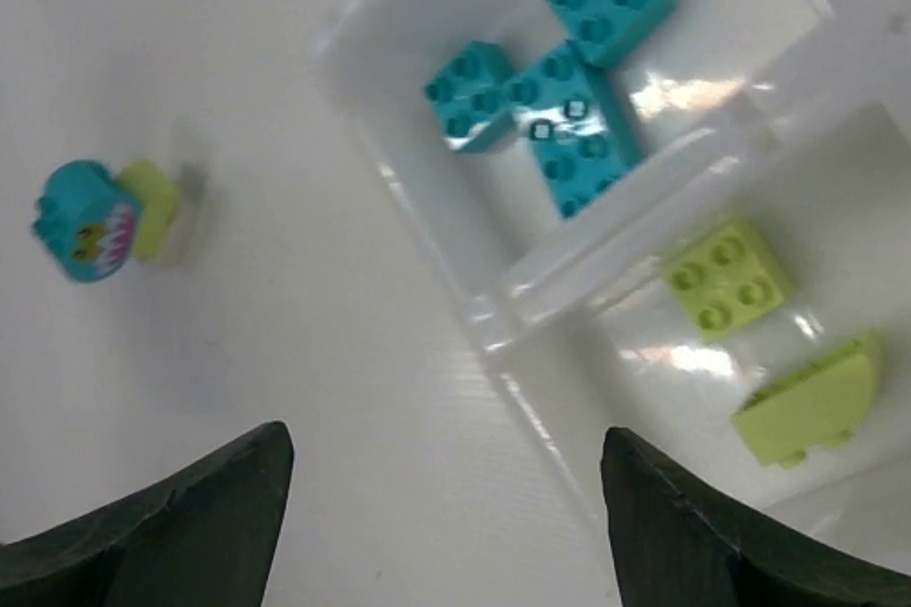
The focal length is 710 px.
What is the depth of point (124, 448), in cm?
54.7
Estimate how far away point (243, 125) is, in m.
0.39
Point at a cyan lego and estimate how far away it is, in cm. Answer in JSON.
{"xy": [609, 0], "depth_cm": 23.6}
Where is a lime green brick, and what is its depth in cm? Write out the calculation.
Pixel: (727, 281)
Opposite edges: (685, 309), (771, 253)
Size in the image = √((771 − 685)² + (309 − 253)²) = 103 px
True size ≈ 3.3 cm
Distance from the camera = focal length × true size ÷ size in the image = 710 × 3.3 ÷ 103 = 22.7 cm
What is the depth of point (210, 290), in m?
0.44
